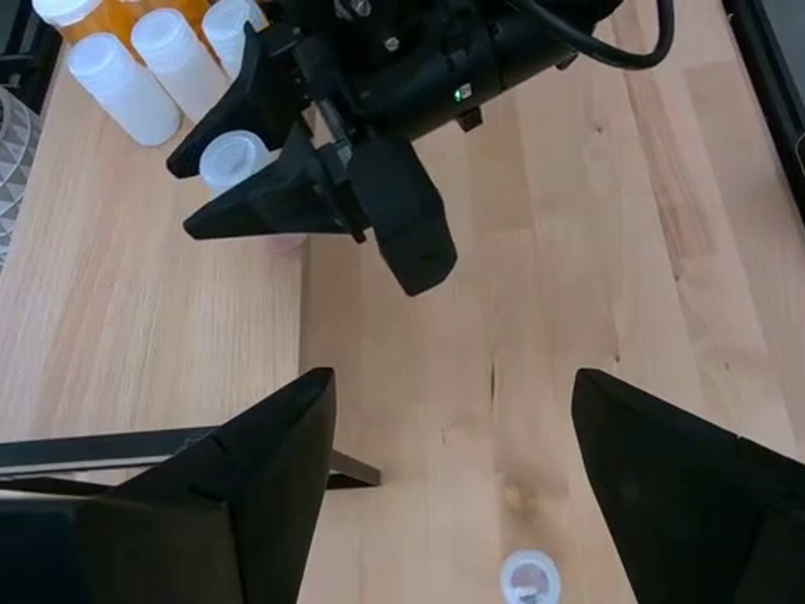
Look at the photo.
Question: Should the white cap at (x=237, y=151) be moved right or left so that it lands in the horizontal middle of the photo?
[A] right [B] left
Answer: A

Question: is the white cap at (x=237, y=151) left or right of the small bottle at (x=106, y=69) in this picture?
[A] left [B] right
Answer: B

